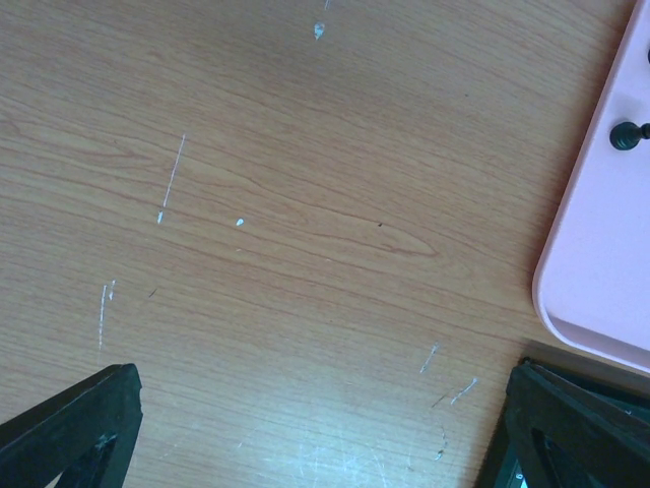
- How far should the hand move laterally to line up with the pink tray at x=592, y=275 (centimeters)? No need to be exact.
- 16 centimeters to the right, roughly.
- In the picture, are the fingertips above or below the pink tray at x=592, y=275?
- The fingertips appear below the pink tray at x=592, y=275 in the picture.
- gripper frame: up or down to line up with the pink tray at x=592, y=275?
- Go down.
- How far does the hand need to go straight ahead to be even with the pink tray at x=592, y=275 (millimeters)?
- That'd be 131 millimeters.
